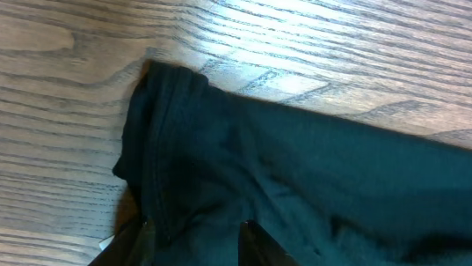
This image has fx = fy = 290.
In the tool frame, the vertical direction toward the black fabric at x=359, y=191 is down.
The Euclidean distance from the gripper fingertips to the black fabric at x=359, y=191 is 12.7cm.
